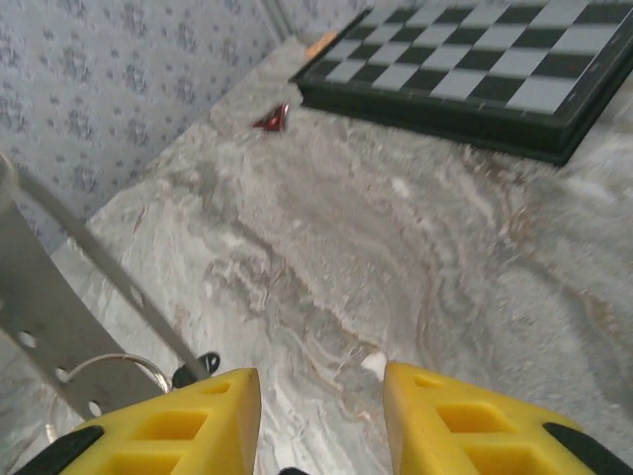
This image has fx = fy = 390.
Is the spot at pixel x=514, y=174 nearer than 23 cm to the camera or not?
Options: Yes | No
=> No
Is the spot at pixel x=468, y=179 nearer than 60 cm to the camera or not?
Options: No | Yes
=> Yes
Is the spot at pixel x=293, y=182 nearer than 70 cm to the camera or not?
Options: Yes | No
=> Yes
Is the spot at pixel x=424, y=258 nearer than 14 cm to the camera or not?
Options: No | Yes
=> No
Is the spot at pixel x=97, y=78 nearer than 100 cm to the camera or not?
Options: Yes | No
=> Yes
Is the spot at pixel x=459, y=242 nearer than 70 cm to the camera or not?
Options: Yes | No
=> Yes
